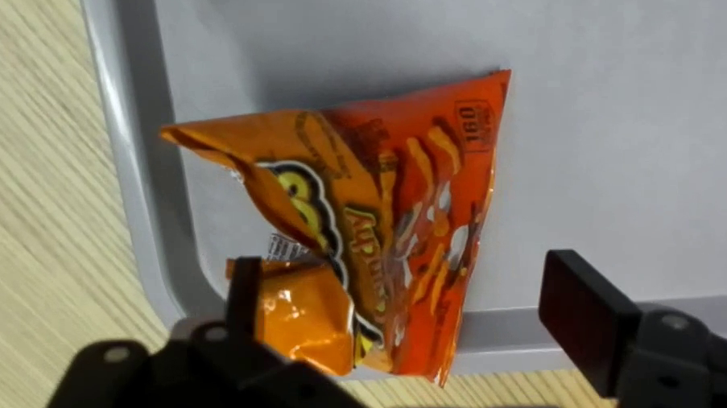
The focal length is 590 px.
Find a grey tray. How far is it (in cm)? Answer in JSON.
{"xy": [642, 27], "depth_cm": 20.1}
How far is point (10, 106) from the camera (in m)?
0.219
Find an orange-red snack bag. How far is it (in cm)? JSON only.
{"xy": [366, 172], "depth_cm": 16.2}
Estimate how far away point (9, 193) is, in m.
0.232
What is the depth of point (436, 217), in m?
0.187
